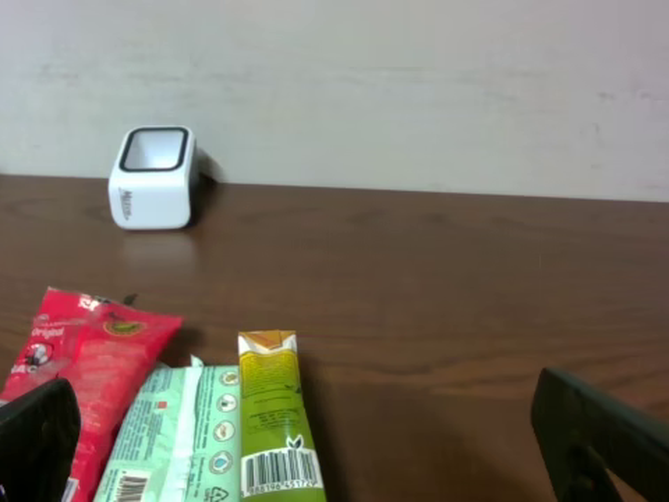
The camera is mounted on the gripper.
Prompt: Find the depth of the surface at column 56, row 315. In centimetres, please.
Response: 30 centimetres

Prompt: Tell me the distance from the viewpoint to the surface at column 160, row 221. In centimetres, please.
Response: 49 centimetres

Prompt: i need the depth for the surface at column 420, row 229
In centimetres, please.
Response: 52 centimetres

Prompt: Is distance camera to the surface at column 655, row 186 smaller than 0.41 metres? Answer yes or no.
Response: no

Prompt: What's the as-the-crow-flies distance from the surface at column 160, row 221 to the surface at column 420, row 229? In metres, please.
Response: 0.29 metres

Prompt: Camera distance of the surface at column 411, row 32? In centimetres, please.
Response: 52 centimetres

